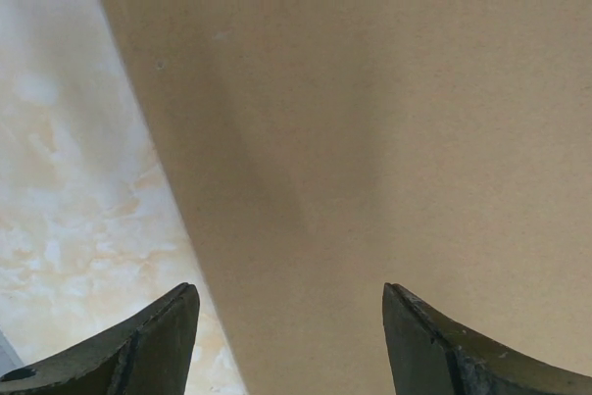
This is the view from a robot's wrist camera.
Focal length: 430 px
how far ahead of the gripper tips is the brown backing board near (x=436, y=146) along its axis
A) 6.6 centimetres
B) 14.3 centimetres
A) 6.6 centimetres
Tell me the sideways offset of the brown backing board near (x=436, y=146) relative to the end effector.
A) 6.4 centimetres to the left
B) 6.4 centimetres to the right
B) 6.4 centimetres to the right
